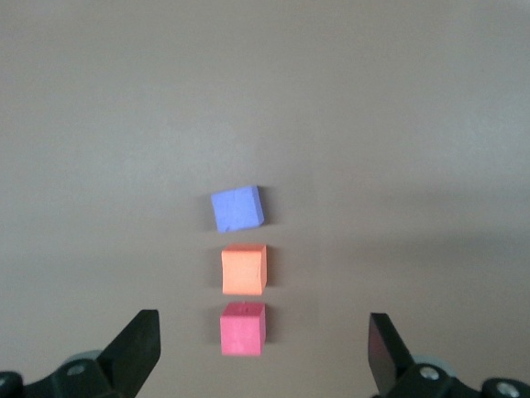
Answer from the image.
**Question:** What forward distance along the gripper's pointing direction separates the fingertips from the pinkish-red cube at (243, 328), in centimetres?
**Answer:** 35.3

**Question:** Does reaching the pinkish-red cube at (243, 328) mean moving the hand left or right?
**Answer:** left

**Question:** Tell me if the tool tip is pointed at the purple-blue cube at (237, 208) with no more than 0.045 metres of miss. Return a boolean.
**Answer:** false

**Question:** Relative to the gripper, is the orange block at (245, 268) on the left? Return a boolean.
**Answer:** true

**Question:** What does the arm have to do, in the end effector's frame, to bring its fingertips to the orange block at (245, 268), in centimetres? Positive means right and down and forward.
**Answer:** -5.2, 7.2, 35.4

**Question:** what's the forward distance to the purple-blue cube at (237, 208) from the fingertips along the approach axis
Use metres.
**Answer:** 0.355

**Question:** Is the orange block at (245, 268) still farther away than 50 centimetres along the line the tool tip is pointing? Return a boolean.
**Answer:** false

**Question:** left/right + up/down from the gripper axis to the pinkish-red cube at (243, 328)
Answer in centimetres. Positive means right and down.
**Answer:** -5.6, 16.4

